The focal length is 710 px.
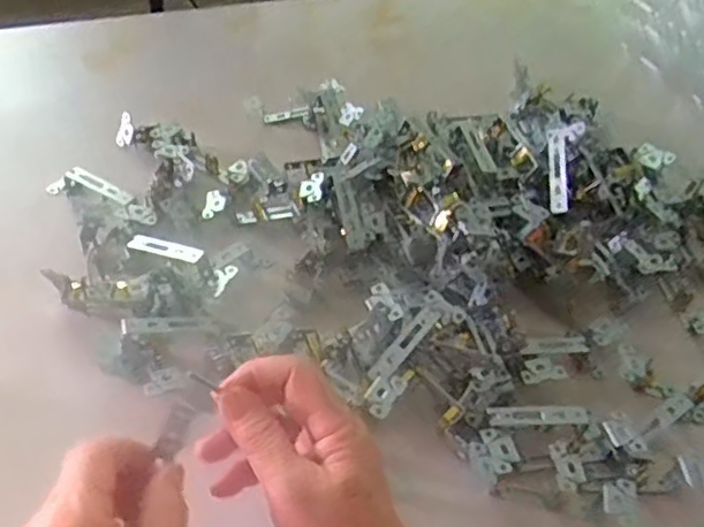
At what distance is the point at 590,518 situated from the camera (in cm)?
45.8

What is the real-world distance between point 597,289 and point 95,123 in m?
0.489

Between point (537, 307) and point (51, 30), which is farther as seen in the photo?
point (51, 30)

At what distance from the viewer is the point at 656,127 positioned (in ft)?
2.705

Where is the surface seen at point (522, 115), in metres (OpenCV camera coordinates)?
(0.171, -0.149, 0.724)

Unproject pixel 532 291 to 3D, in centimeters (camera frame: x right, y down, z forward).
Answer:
(14.7, 2.3, 58.9)

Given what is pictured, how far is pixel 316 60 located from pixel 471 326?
411 mm

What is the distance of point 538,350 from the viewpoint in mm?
523

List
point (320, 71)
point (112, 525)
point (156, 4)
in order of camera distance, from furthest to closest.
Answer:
point (156, 4)
point (320, 71)
point (112, 525)

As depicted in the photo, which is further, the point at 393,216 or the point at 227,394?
the point at 393,216

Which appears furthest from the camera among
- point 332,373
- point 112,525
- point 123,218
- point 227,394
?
point 123,218

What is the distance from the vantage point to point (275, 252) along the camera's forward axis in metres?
0.593

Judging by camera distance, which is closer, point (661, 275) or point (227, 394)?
point (227, 394)

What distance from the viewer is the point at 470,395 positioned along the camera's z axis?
495 mm

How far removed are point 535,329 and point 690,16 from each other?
0.397m

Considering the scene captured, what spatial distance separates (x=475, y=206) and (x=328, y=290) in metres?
0.144

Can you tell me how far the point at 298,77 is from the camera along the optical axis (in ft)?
2.646

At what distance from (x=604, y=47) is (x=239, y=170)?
493mm

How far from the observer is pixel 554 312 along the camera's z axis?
584mm

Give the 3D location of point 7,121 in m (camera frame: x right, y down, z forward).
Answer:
(-0.335, -0.138, 0.668)

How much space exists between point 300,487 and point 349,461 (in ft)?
0.093

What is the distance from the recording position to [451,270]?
0.561 m

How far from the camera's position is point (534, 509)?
0.466 m
